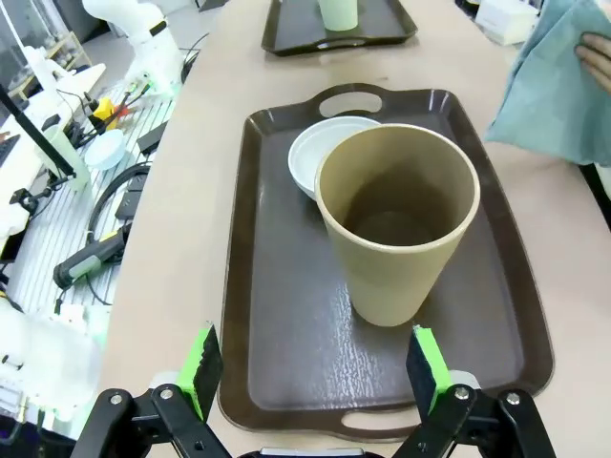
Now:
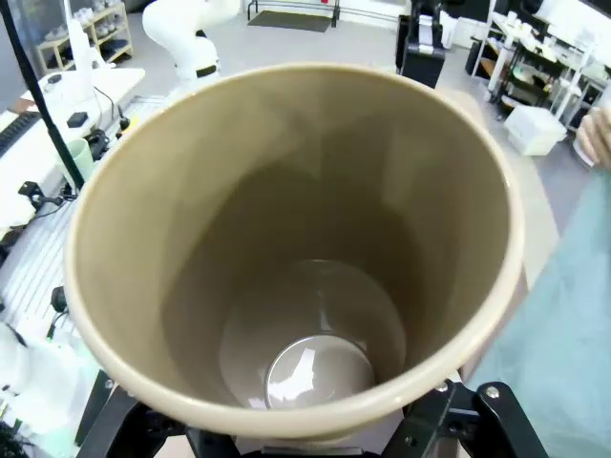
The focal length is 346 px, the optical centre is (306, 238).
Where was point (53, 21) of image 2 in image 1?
[12, 70]
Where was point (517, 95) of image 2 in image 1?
out of view
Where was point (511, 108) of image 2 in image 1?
[476, 5]
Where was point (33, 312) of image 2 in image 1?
[44, 302]
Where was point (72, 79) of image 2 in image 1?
[40, 99]
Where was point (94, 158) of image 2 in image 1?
[74, 146]
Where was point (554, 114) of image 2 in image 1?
[521, 0]
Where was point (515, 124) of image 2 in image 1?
[485, 17]
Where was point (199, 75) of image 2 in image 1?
[153, 34]
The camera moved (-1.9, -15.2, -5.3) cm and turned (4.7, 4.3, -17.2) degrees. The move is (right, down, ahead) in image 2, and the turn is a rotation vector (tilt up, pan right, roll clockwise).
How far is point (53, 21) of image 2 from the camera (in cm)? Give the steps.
Same point in image 1: (12, 70)
Lens distortion: too large to triangulate
Depth by eye ≈ 199.2 cm
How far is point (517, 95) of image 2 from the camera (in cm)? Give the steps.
Same point in image 1: out of view, so can't triangulate
Depth by eye ≈ 244.6 cm
